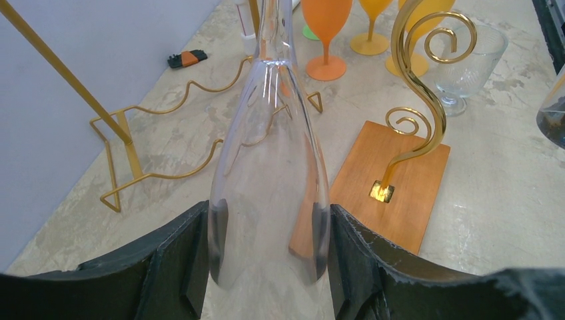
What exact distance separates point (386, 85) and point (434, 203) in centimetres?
22.7

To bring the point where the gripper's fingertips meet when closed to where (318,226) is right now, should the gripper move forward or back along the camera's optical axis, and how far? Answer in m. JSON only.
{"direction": "back", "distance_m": 0.025}

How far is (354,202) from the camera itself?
13.83 inches

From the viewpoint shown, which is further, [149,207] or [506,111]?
[506,111]

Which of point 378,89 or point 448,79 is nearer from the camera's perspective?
point 448,79

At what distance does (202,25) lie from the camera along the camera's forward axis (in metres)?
0.674

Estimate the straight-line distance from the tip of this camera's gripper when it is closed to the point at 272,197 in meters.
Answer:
0.038

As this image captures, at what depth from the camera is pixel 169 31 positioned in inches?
22.86

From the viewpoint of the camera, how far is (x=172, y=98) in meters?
0.531

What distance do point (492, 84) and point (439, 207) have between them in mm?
264

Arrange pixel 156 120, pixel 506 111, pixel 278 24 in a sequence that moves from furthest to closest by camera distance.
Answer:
1. pixel 156 120
2. pixel 506 111
3. pixel 278 24

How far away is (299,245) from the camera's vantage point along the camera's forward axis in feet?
0.396

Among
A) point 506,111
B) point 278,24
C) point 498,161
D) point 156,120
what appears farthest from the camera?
point 156,120

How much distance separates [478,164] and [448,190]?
0.211 feet

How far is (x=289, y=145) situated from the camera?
11.0cm

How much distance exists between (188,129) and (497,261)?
0.463 meters

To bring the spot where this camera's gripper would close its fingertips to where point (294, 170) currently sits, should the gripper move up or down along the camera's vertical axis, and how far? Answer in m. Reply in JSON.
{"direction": "up", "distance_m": 0.021}

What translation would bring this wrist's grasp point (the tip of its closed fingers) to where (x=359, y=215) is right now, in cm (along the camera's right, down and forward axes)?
(9.4, 3.9, 19.2)

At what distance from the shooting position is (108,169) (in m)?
0.447

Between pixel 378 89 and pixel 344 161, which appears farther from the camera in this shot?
pixel 378 89

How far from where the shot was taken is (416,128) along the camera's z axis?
40.8 centimetres

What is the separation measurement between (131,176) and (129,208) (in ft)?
0.185

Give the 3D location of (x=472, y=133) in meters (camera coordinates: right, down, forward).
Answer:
(0.273, -0.043, 0.418)

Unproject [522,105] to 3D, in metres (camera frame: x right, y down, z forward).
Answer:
(0.367, -0.090, 0.440)

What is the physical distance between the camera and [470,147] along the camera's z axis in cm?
40.4

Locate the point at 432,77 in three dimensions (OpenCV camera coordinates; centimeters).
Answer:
(25.3, -14.7, 49.3)

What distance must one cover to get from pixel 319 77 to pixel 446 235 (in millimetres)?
328
